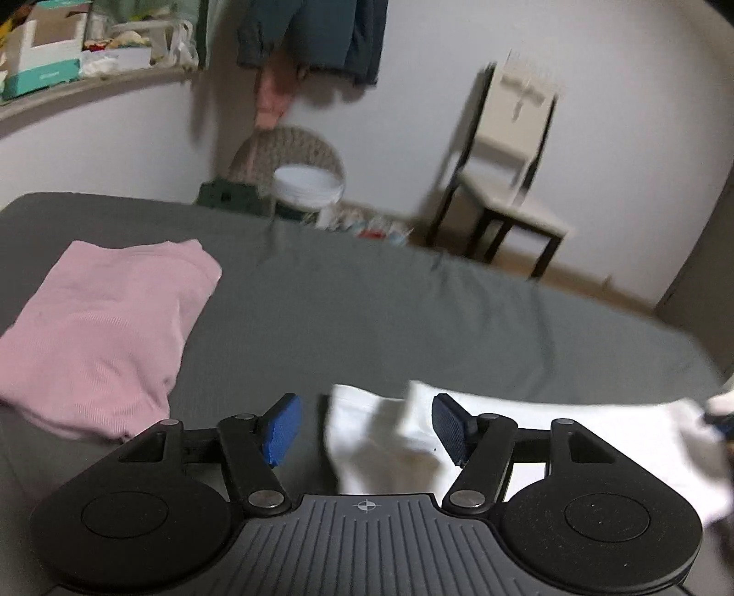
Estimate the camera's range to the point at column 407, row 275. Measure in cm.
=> 37.9 cm from the camera.
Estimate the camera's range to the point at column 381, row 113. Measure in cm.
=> 124.3 cm from the camera.
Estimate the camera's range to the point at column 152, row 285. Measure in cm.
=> 20.4 cm from the camera.
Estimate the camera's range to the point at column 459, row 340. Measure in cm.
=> 32.1 cm from the camera.
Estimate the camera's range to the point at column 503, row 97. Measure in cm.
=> 111.9 cm from the camera.
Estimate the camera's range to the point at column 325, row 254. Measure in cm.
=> 36.4 cm from the camera.
